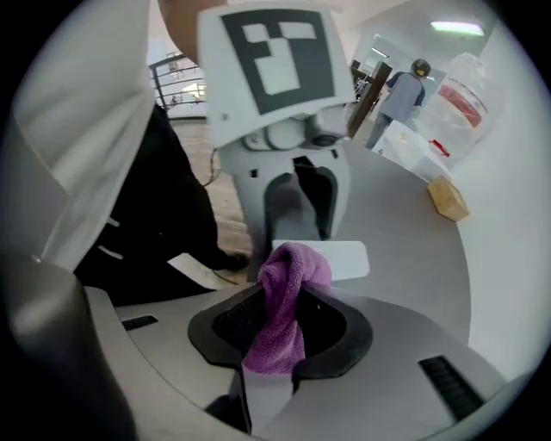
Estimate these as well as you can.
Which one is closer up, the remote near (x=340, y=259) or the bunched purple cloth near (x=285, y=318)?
the bunched purple cloth
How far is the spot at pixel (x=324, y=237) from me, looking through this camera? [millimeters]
165 millimeters
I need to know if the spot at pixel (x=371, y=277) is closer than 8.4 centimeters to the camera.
no
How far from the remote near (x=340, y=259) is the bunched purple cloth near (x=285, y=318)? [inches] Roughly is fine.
4 inches
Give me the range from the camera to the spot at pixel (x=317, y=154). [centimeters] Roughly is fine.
11 centimeters
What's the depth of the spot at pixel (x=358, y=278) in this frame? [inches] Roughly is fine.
6 inches
